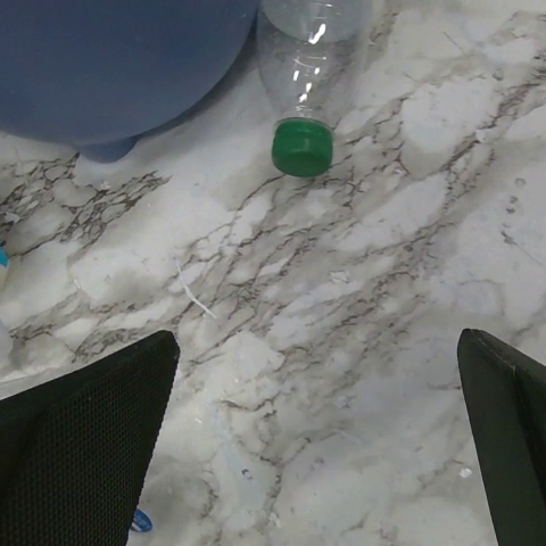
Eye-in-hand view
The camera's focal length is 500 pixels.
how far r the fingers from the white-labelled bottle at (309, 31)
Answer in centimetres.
18.9 cm
